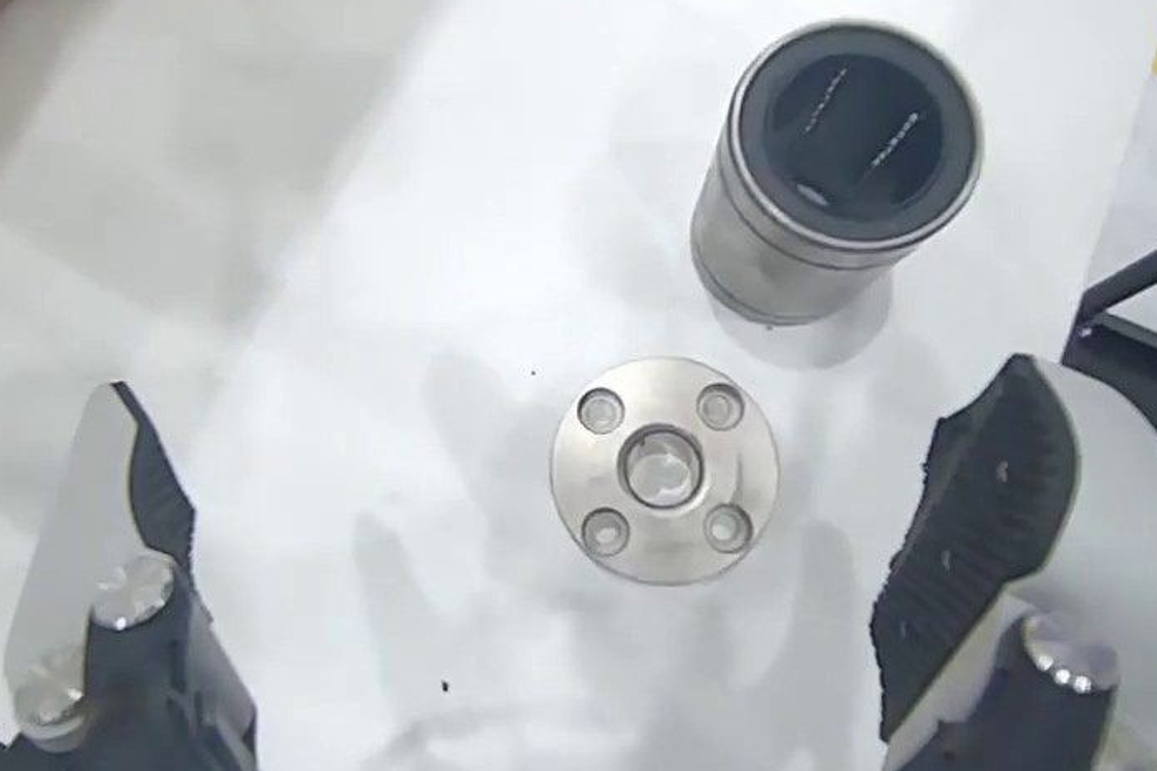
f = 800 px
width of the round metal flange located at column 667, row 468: 0.060 m
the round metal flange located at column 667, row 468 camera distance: 0.212 m
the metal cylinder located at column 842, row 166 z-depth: 0.185 m
